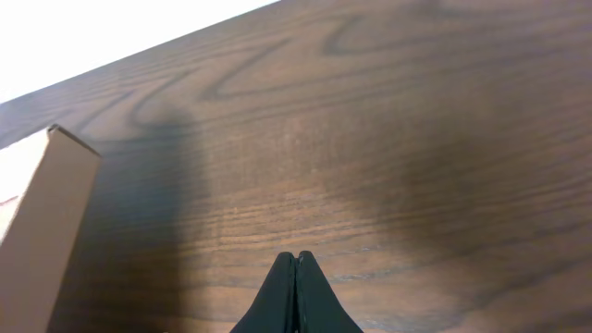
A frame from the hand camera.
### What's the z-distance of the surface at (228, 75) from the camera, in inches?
It's 12.6 in away.

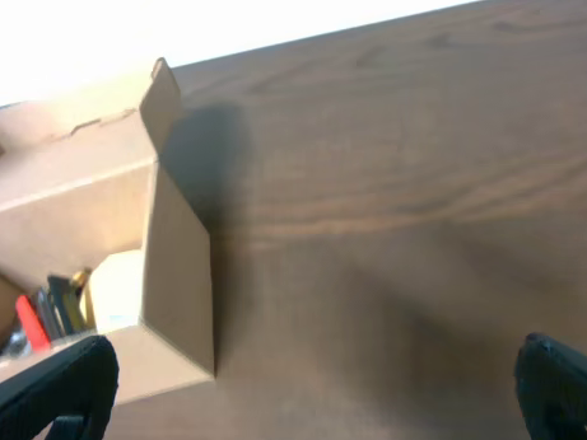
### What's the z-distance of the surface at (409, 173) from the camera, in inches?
It's 14.4 in away.

